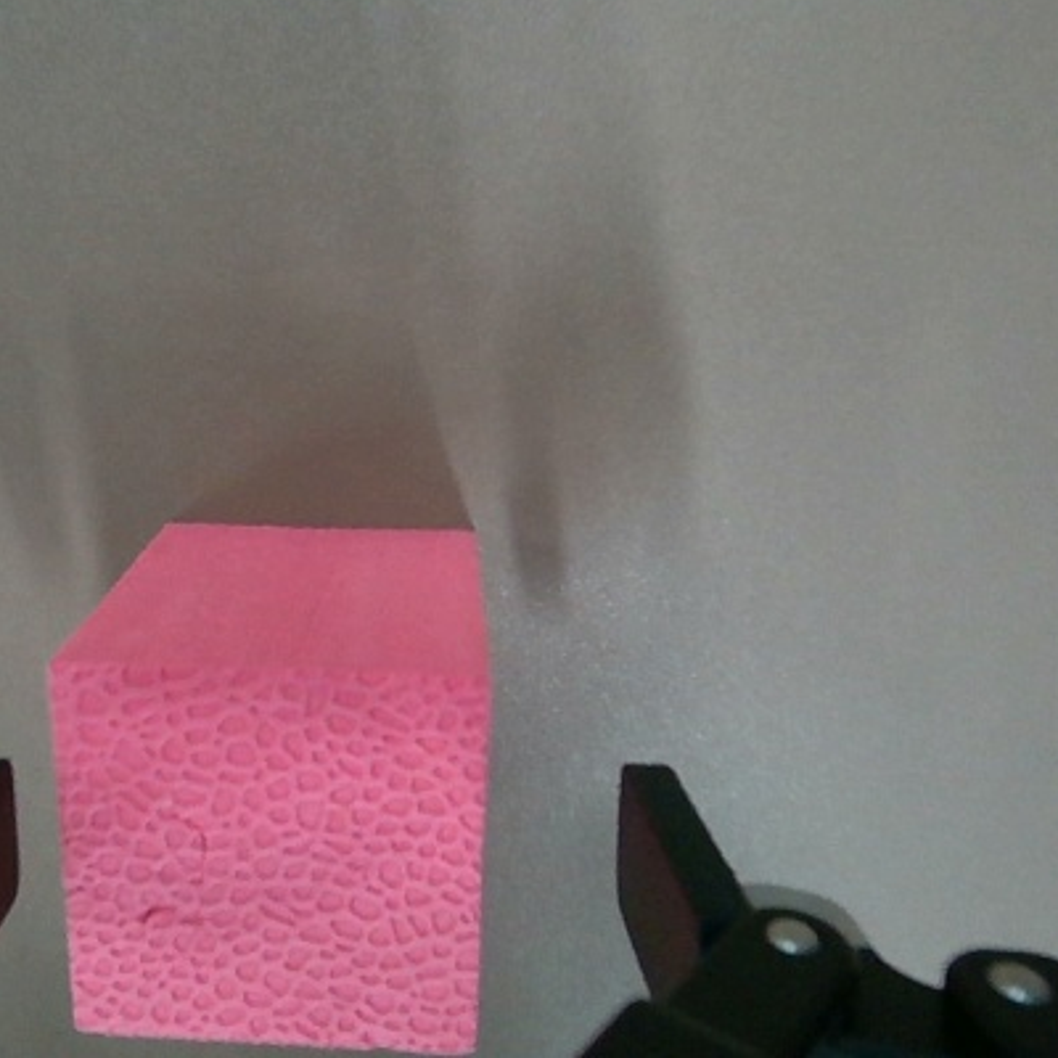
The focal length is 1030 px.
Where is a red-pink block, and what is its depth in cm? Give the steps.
Position in the image: (273, 834)
Edges: (59, 788), (485, 788)
Apparent size = 485 - 59 = 426 px
Physical size ≈ 5.8 cm
Distance = focal length × physical size / apparent size = 1030 × 5.8 / 426 = 14.0 cm
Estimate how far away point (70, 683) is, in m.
0.138
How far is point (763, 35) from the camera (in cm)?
17.1
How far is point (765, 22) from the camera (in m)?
0.171
